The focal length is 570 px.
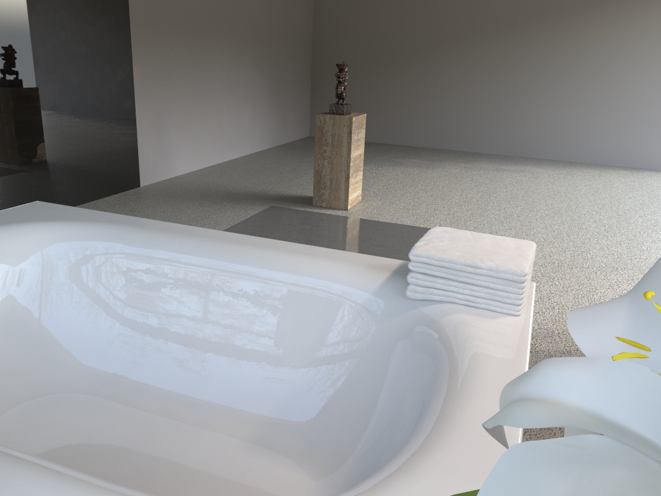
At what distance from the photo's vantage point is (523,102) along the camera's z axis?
6943mm

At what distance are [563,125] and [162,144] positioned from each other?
184 inches

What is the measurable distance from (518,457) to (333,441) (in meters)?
1.48

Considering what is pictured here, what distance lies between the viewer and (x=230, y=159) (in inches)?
240

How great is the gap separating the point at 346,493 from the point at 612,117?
22.5ft

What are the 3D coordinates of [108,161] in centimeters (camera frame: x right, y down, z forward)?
(-170, -62, 437)

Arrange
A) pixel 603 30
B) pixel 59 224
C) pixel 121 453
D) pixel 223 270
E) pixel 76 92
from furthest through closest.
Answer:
pixel 603 30, pixel 76 92, pixel 59 224, pixel 223 270, pixel 121 453

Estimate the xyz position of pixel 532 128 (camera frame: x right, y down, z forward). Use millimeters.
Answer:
(2463, -1392, 6988)

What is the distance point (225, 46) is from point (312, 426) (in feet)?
15.7

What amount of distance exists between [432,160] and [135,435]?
5405 millimetres

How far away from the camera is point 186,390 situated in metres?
1.84

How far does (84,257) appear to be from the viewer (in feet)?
6.68

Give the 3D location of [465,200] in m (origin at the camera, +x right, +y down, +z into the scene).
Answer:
(1.14, -0.35, 4.81)

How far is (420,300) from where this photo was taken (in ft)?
5.29

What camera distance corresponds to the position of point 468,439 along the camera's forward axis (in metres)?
1.00

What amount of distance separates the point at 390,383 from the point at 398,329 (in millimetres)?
153

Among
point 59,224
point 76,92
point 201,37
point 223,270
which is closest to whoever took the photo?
point 223,270

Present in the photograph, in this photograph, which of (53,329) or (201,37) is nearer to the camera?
(53,329)

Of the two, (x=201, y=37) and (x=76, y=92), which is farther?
(x=201, y=37)

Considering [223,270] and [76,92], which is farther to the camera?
[76,92]

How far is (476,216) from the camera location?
4.35 meters

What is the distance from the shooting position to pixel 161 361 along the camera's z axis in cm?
190

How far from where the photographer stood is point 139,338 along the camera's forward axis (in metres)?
1.95
